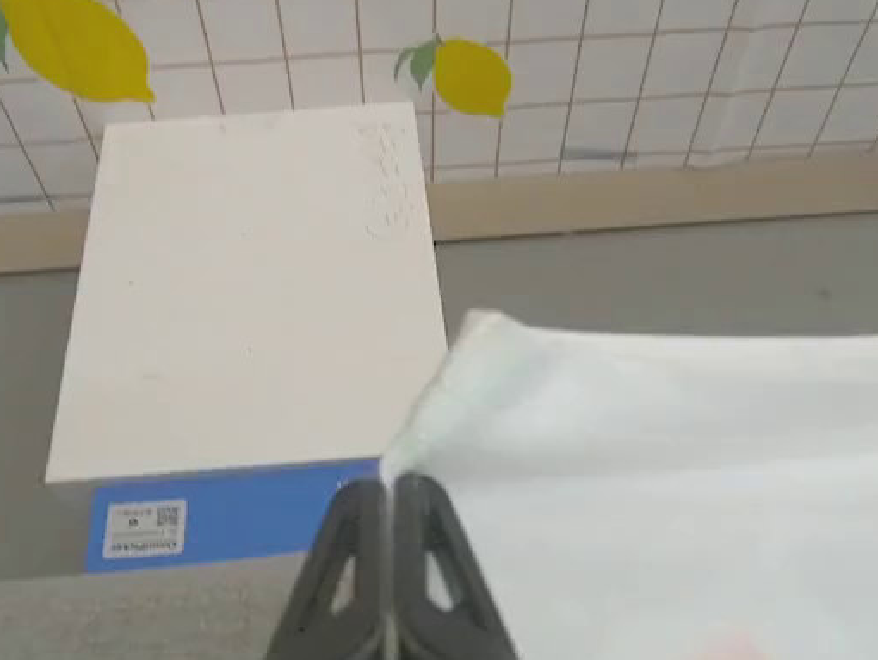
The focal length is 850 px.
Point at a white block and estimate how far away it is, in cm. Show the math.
Pixel: (252, 285)
Opposite edges: (66, 352), (442, 322)
Span in the image = sqrt((442 - 66)**2 + (352 - 322)**2) = 377 px
True span ~ 22.5 cm
Depth = focal length * true span / span in the image = 850 * 22.5 / 377 = 50.7 cm
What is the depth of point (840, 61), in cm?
59.8
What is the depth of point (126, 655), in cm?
18.5
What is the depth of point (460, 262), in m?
0.73
